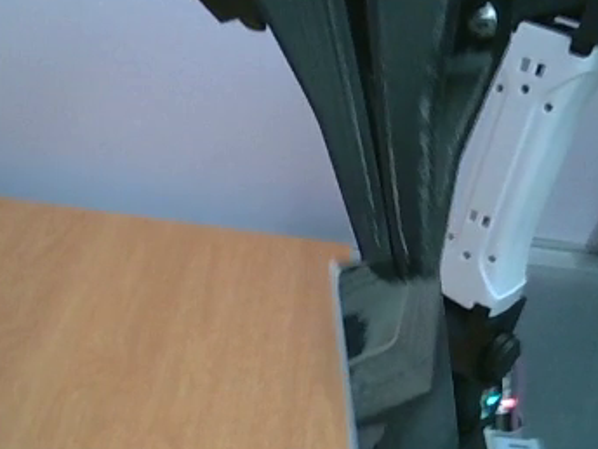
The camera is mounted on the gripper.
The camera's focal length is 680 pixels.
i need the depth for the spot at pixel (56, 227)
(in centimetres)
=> 76.9 cm
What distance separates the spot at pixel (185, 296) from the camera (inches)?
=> 27.3 in
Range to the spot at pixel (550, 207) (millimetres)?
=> 826 mm
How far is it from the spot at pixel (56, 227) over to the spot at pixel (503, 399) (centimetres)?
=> 50.9 cm
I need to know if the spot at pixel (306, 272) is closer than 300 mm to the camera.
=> no
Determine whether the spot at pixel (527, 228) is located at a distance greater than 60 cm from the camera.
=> no
